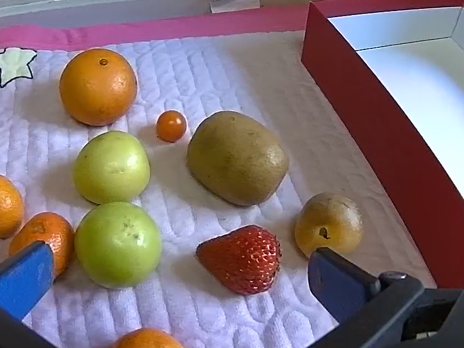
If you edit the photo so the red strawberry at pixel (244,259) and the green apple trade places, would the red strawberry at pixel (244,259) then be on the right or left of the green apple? left
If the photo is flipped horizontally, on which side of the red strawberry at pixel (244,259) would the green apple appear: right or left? right
